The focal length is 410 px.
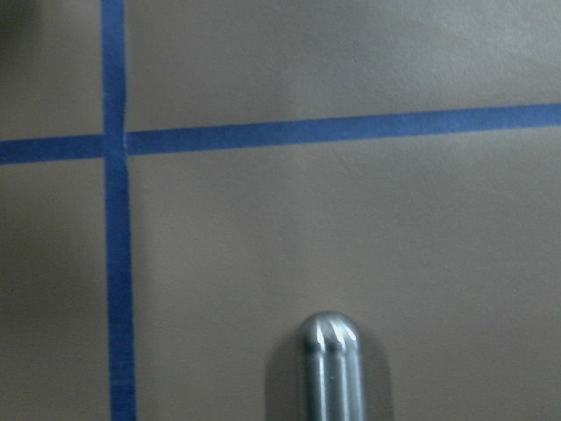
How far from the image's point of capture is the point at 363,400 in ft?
0.461

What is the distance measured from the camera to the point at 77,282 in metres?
0.157

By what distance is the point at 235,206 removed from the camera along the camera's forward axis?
161 millimetres

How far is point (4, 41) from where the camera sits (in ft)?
0.546

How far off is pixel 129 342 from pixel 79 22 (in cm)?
13.1

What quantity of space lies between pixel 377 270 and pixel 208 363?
0.074 meters

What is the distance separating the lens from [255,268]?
15.8cm

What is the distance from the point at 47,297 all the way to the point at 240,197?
0.273 feet

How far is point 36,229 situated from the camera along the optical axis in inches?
6.24

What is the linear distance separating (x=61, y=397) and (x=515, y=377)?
0.172 m

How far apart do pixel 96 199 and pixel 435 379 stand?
148mm

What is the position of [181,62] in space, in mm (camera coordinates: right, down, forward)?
(-41, -61, 166)

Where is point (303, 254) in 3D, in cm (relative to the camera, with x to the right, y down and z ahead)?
(0.9, 1.6, 15.9)

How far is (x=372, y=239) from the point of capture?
0.160 m

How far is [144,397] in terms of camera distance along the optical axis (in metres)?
0.153

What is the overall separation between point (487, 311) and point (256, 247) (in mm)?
93

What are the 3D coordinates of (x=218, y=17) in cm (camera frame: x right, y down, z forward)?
(-2.6, -8.1, 16.8)

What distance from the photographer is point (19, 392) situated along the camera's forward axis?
152mm
